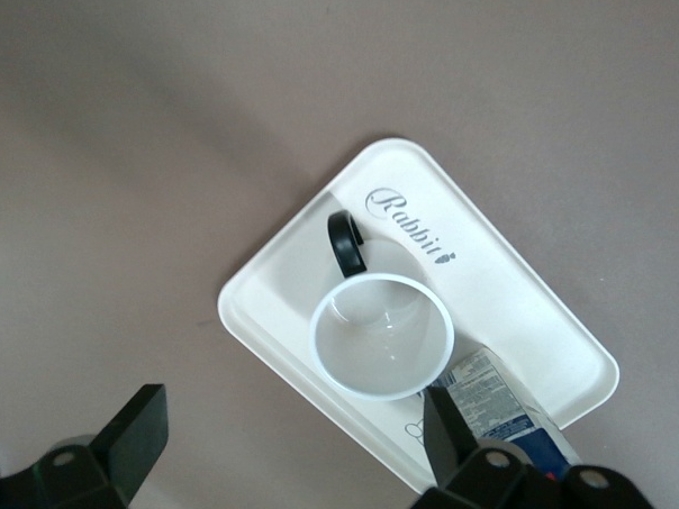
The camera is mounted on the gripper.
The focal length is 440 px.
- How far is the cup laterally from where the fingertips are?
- right: 6.0 centimeters
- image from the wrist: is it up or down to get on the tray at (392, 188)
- up
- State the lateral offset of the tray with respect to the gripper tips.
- right: 6.4 centimeters
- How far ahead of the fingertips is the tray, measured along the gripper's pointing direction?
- 18.3 centimeters
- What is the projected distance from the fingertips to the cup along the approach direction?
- 21.0 centimeters
